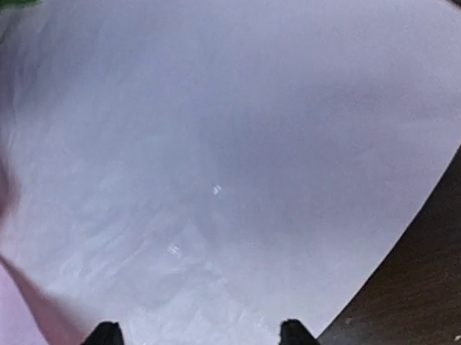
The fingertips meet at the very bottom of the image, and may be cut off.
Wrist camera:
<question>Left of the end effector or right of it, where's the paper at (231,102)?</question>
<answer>right</answer>
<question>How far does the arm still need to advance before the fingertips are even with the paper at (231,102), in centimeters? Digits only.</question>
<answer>11.3</answer>
